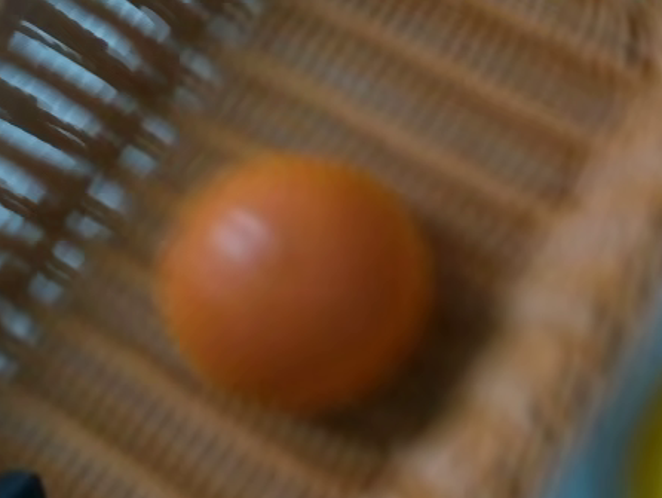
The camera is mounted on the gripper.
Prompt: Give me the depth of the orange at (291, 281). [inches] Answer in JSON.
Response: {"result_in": 8.7}

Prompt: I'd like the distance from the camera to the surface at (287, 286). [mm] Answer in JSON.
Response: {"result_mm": 221}

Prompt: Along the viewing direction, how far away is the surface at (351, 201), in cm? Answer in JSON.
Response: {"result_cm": 22.9}

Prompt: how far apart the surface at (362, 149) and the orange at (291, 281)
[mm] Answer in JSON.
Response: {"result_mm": 64}

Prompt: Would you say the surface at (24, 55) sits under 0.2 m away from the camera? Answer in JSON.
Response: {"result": false}

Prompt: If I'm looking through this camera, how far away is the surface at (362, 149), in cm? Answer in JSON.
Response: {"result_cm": 26.9}

